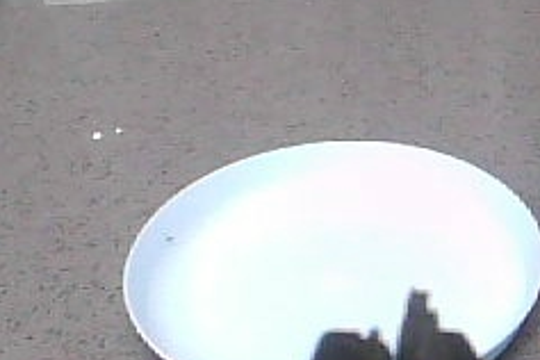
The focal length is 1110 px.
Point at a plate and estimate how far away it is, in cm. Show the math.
Position in the image: (308, 240)
Endpoints: (131, 316), (534, 218)
Apparent span = √((534 - 131)² + (316 - 218)²) = 415 px
True span ≈ 18.2 cm
Depth = focal length × true span / apparent span = 1110 × 18.2 / 415 = 48.7 cm
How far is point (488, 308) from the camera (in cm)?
48.1
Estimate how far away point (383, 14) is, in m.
0.743
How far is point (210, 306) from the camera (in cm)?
49.5
